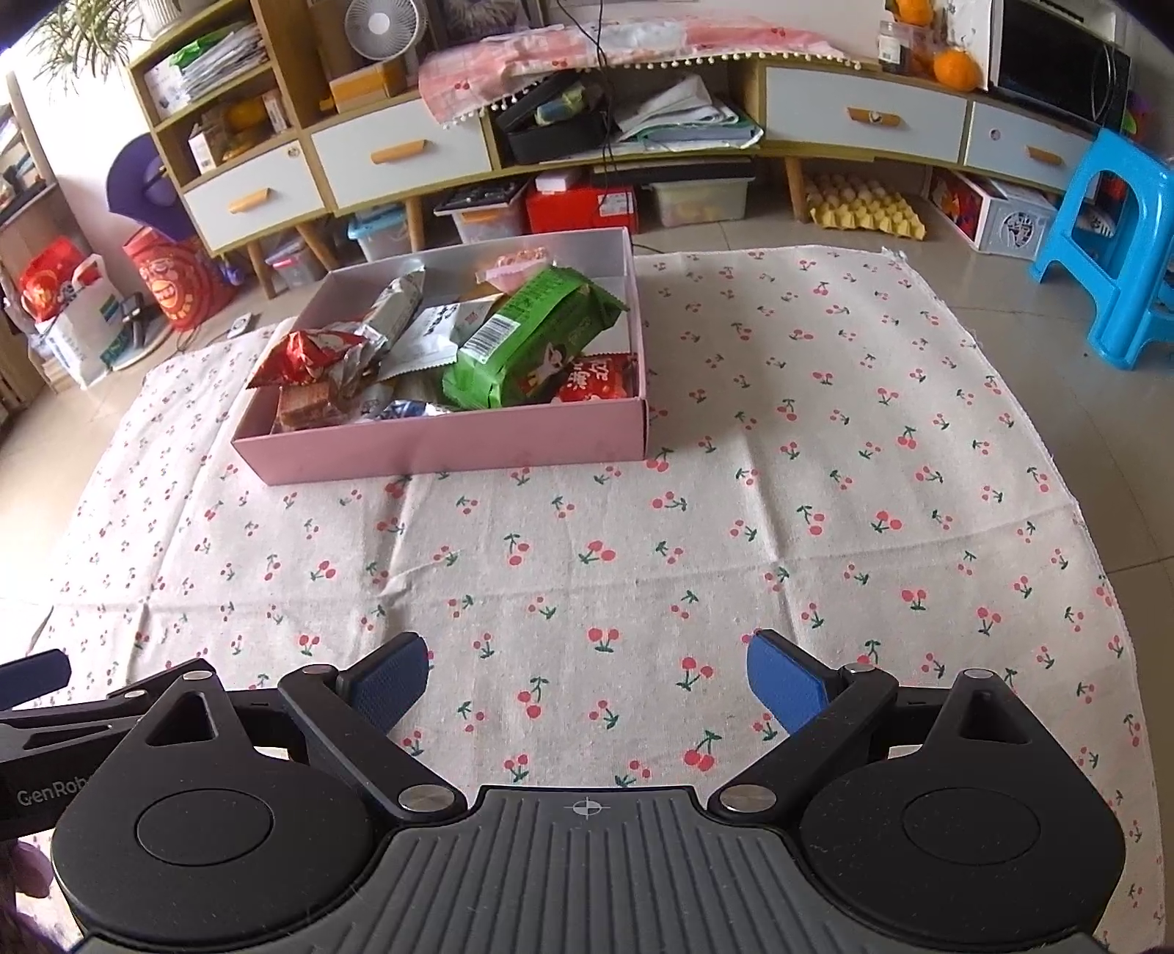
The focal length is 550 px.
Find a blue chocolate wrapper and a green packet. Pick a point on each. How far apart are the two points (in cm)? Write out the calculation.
Blue chocolate wrapper: pixel (404, 409), depth ≈ 28.3 cm
Green packet: pixel (536, 338), depth ≈ 28.2 cm
Difference across the image ≈ 8.1 cm
Depth difference = 28.3 - 28.2 = 0.1 cm
Straight-line distance = sqrt(difference across the image^2 + depth difference^2) = sqrt(8.1^2 + 0.1^2) = 8.1 cm
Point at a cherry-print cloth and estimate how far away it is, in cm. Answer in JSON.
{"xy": [734, 514], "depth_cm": 26.7}
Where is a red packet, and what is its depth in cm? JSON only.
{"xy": [305, 357], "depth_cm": 27.0}
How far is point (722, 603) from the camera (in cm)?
24.1
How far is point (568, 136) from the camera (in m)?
0.867
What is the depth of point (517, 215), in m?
1.052
